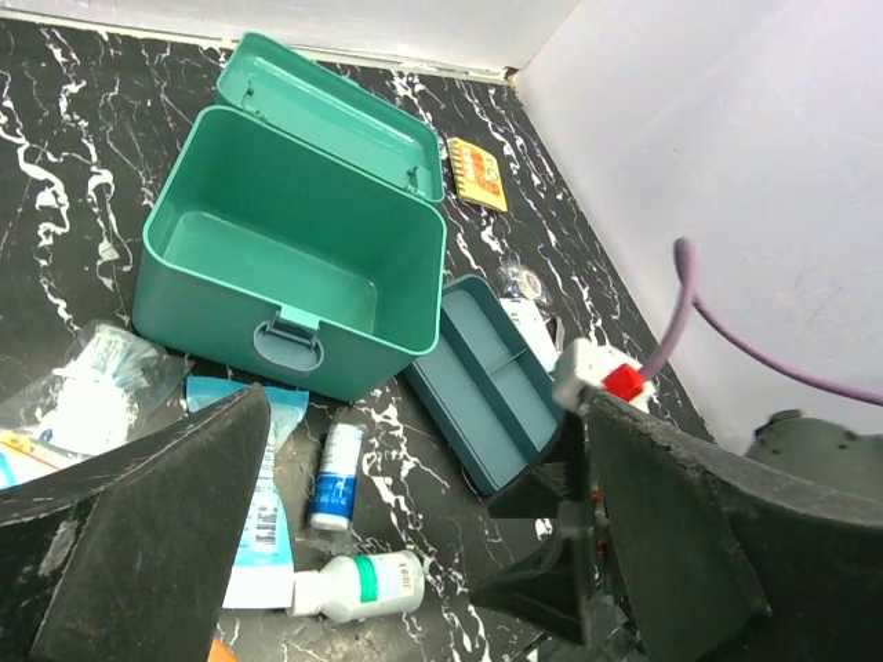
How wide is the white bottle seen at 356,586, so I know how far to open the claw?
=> Around 4.1 cm.
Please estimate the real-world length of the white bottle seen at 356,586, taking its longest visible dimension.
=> Around 9.8 cm.
